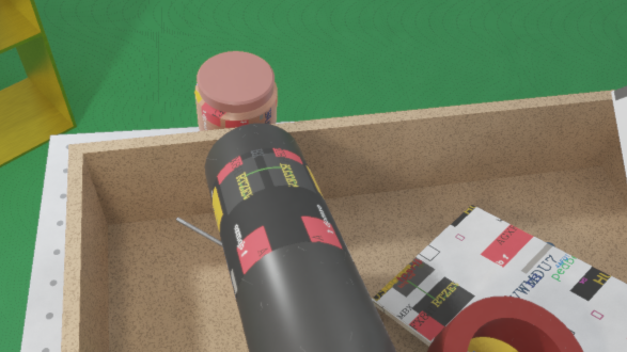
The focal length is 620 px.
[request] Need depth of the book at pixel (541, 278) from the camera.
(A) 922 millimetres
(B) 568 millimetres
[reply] B
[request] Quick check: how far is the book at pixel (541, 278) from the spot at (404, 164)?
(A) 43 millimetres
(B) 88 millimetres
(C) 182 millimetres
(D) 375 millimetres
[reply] C
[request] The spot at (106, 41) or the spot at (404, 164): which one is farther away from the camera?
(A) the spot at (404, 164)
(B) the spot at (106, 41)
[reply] B
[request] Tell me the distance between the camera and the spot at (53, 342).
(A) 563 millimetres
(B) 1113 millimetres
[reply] A
